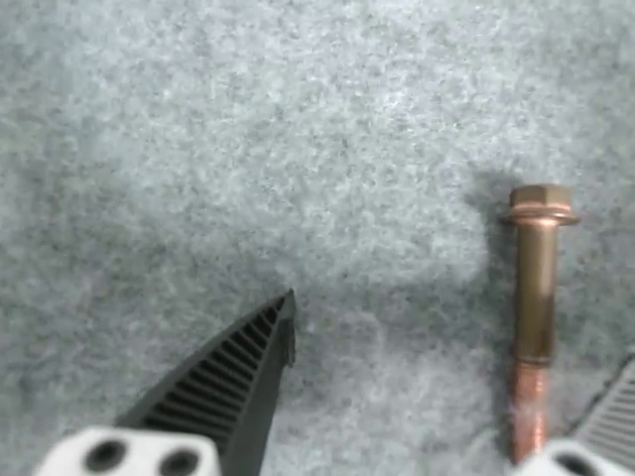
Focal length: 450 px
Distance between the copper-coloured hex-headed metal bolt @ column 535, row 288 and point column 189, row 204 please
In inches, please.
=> 3.8
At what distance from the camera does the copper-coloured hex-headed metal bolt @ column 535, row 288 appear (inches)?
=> 4.7
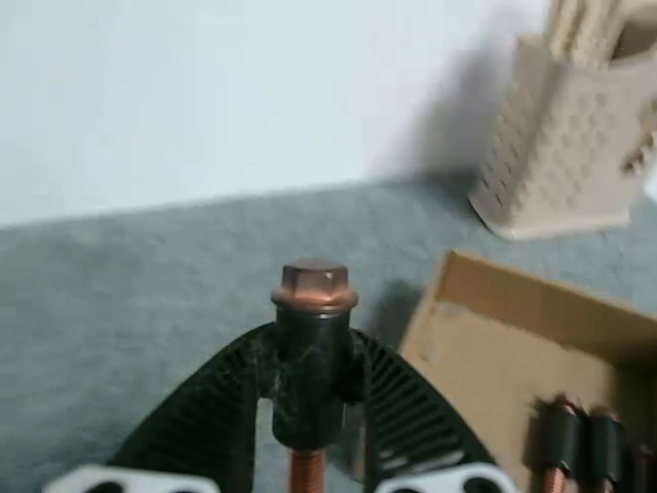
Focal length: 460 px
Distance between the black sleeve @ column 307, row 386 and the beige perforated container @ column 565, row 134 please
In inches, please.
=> 11.9
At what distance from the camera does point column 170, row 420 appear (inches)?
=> 3.4
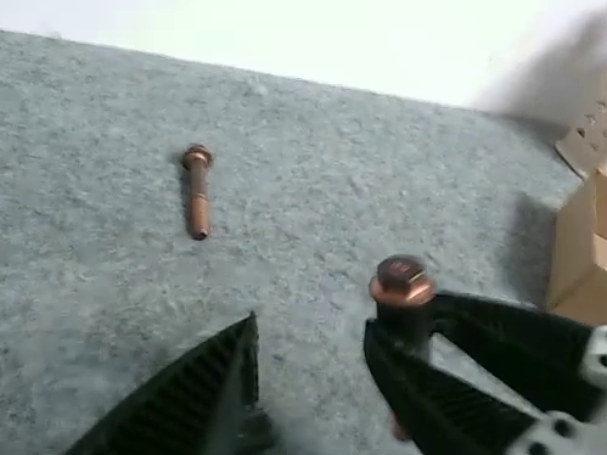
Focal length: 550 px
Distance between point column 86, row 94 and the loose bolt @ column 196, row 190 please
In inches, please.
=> 4.7
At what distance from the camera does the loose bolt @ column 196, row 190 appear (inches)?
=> 13.1
